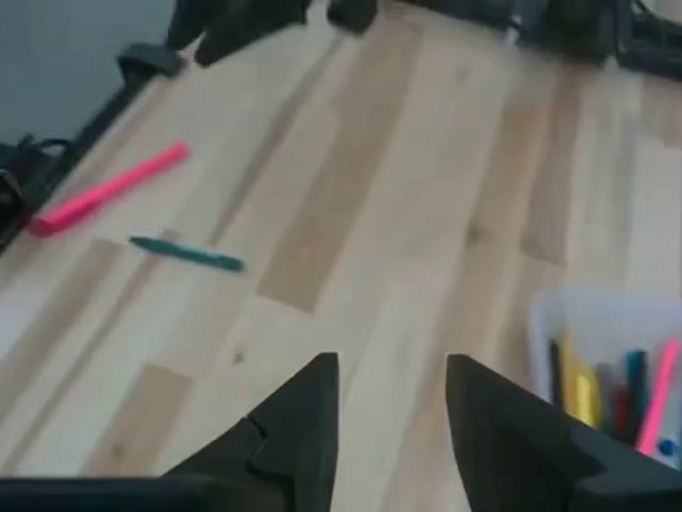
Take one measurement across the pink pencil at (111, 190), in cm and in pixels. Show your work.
Real size ≈ 13.8 cm
Endpoints: (32, 232), (187, 150)
Size in the image = √((187 - 32)² + (232 - 150)²) = 175 px
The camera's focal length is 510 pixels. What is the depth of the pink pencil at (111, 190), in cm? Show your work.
Distance = focal length · real size / size in the image = 510 · 13.8 / 175 = 40.2 cm
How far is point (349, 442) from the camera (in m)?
0.327
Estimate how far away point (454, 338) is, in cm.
37.0
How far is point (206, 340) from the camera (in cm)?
35.5
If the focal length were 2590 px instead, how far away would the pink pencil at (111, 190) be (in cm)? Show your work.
Distance = focal length · real size / size in the image = 2590 · 13.8 / 175 = 204.2 cm
